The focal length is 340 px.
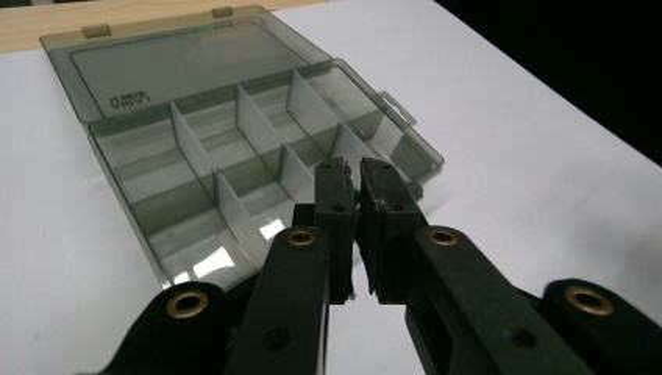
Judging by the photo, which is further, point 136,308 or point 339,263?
point 136,308

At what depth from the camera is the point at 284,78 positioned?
0.27m

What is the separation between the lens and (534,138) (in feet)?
1.19

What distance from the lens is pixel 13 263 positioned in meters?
0.18

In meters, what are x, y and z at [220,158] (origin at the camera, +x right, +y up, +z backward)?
(-0.082, 0.022, -0.251)

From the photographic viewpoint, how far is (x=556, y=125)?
1.275ft

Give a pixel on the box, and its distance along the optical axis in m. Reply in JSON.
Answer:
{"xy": [195, 147], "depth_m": 0.211}

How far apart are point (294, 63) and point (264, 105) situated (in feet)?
0.19

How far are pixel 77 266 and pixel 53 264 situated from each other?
0.45 inches

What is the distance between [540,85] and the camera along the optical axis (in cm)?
43.6

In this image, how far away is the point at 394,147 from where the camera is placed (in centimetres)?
27.7

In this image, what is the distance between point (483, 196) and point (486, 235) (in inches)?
1.55

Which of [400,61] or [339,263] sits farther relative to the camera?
[400,61]

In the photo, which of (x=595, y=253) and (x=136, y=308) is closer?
(x=136, y=308)

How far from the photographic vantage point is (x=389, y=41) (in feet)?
1.33

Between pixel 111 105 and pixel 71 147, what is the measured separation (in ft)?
0.13

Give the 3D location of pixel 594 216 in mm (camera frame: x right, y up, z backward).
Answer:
(246, -27, -314)

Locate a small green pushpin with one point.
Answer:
(356, 194)

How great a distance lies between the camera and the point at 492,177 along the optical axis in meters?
0.31
